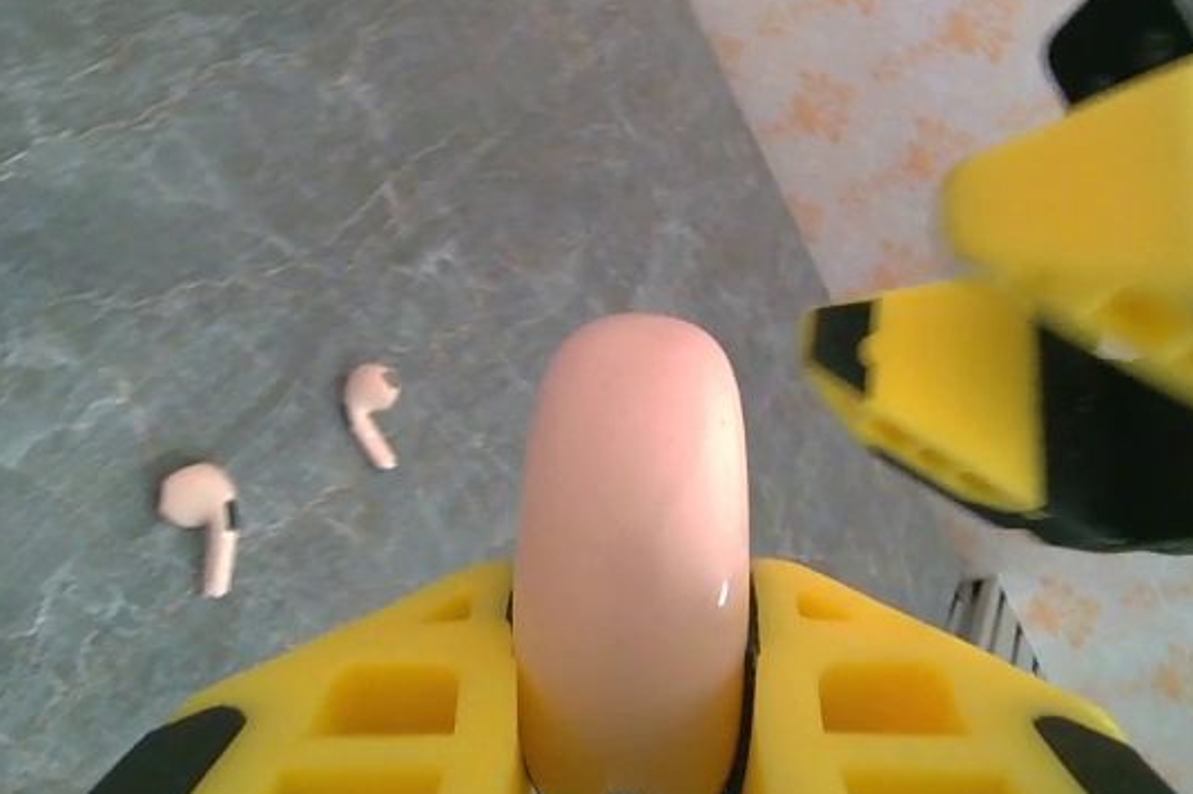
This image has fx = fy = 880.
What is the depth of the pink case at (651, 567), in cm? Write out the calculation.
Physical span ≈ 1.9 cm
Edge pixels: (513, 567), (750, 567)
Span in the image = 750 − 513 = 237 px
Distance from the camera = focal length × physical span / span in the image = 880 × 1.9 / 237 = 7.1 cm
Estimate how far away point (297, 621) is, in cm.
23.4
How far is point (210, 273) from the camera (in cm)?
25.2
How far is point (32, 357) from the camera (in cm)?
20.7
